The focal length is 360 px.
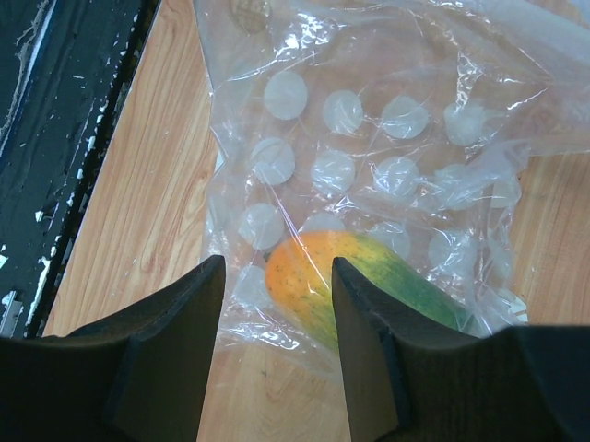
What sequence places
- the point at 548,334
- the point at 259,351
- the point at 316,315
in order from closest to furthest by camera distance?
1. the point at 548,334
2. the point at 316,315
3. the point at 259,351

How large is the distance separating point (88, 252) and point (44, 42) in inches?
6.28

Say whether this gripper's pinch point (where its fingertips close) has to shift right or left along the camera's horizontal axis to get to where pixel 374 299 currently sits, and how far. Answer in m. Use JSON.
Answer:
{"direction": "right", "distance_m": 0.029}

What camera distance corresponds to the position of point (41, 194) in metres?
0.256

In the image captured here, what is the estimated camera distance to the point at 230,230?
0.241 m

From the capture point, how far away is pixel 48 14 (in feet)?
0.862

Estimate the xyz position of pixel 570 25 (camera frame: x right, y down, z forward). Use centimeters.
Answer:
(18.0, -12.5, 23.1)

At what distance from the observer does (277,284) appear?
195mm

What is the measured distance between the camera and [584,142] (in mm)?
225

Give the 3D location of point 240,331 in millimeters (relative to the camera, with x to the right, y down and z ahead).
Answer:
(-34, 74, 236)

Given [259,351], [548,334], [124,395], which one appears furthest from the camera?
[259,351]

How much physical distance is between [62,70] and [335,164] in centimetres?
21.2

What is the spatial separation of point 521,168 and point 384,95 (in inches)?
3.90

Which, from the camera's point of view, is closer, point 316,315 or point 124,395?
point 124,395

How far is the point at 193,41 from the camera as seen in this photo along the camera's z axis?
0.834ft

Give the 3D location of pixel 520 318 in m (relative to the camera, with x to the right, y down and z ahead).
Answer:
(0.142, 0.062, 0.220)

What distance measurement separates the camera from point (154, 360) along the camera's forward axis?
0.245 feet

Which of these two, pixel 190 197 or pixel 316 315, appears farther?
pixel 190 197

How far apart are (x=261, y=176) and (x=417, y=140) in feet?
0.346

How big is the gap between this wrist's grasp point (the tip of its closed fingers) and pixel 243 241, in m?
0.095

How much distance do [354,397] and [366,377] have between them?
20mm

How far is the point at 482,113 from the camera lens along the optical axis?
232mm

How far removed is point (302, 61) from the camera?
0.245m

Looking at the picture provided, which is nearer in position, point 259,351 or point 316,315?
point 316,315

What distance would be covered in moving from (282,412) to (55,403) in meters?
0.207

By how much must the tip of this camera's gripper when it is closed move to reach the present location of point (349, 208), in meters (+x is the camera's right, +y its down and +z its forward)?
(0.044, -0.026, 0.086)

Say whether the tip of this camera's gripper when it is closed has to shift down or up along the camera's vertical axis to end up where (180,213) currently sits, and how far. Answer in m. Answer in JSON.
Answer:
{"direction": "up", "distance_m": 0.023}
